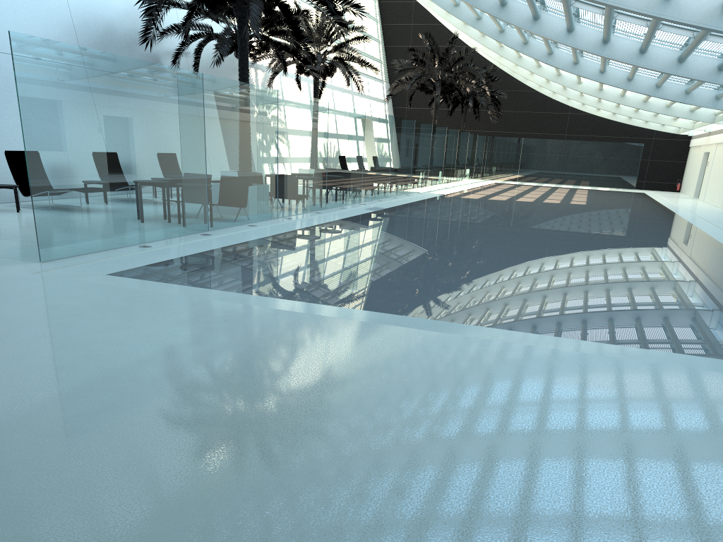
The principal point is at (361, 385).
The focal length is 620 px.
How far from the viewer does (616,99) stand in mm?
26569

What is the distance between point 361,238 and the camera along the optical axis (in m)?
11.9

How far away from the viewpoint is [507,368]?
5007mm

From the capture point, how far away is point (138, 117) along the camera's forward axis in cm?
923

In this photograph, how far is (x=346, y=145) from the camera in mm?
17102

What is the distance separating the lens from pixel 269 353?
5.04m

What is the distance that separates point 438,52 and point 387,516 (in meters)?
30.7

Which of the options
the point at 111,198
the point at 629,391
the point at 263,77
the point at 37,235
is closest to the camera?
the point at 629,391

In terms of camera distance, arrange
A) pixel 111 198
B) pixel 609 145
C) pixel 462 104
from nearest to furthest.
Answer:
pixel 111 198 → pixel 462 104 → pixel 609 145

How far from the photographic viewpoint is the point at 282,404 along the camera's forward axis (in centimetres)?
407

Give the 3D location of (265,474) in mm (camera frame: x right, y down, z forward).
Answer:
(-502, 464, 3207)

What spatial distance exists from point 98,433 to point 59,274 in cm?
484

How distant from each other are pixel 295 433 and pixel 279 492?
26.6 inches

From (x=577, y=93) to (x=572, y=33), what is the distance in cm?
1824

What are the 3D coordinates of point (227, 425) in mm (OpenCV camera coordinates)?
(-811, 245, 3729)

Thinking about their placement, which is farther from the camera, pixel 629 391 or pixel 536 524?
pixel 629 391

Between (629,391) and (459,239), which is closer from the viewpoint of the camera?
(629,391)

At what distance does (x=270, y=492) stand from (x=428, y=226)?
1239 cm

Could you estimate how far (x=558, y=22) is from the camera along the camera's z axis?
634 inches

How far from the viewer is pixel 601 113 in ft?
123

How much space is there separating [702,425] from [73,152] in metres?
8.08

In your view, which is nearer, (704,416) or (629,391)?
(704,416)

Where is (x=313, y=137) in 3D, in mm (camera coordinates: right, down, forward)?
(-1165, -6070, 15046)
